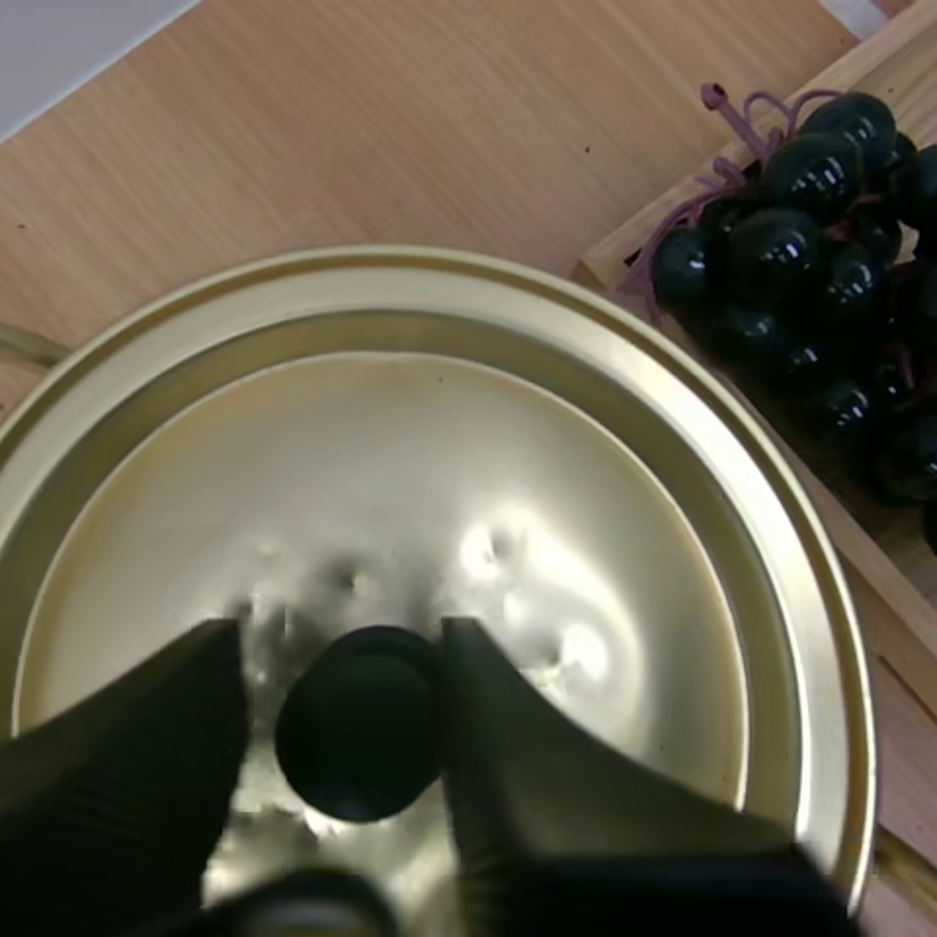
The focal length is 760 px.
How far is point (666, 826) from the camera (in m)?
0.060
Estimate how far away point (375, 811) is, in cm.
10.6
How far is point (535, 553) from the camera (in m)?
0.137
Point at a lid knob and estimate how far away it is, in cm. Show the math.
Location: (358, 723)
Edges: (359, 629), (359, 822)
Apparent span = 822 - 629 = 193 px
True span: about 2.8 cm
Distance = focal length * true span / apparent span = 760 * 2.8 / 193 = 11.0 cm
